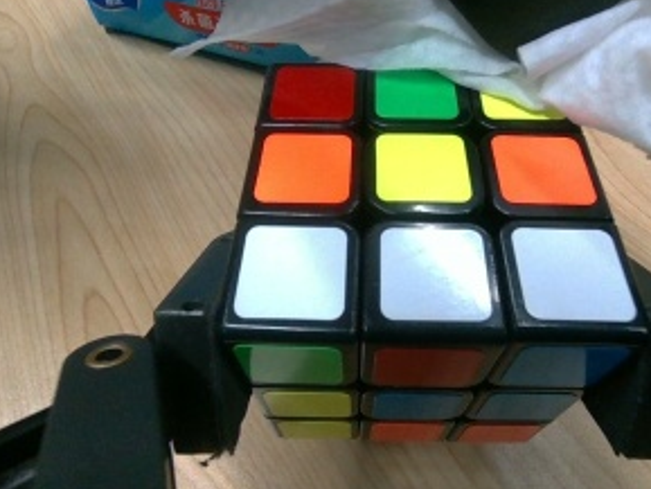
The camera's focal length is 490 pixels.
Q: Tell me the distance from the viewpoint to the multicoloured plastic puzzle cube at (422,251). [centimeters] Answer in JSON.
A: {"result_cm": 5.9}
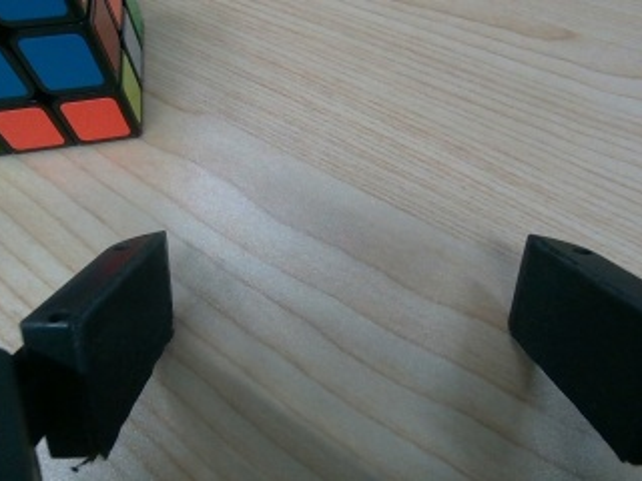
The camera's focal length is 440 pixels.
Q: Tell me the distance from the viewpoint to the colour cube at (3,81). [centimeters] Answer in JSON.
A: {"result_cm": 9.8}
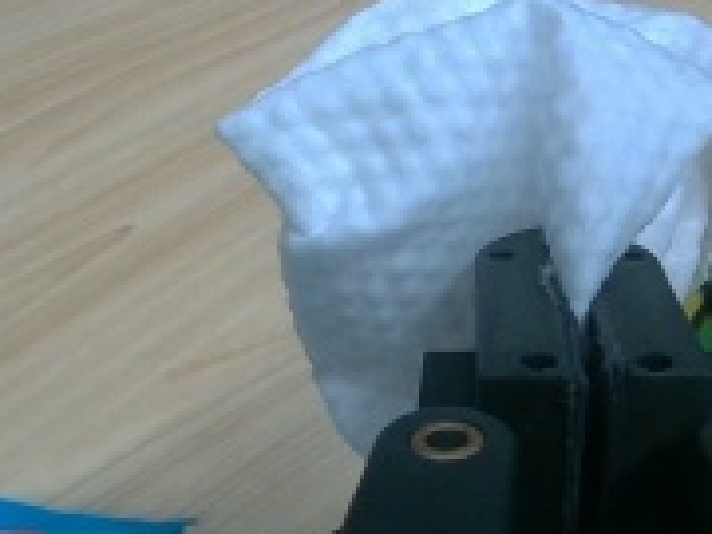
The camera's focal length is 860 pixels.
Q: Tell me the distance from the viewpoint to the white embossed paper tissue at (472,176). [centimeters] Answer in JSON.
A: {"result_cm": 10.2}
